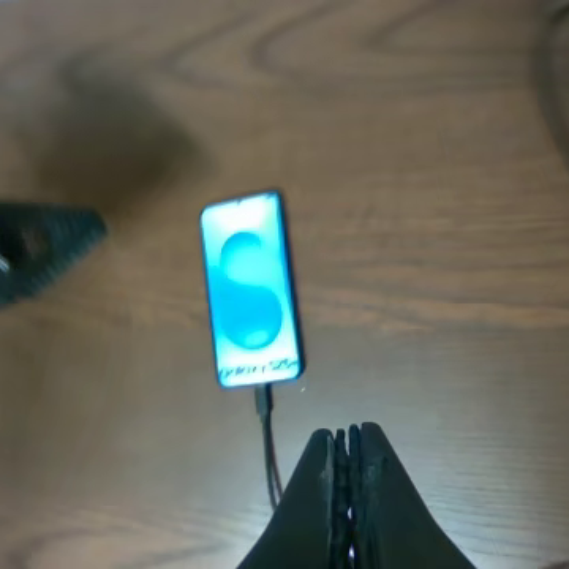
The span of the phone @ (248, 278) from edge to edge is 8 cm.
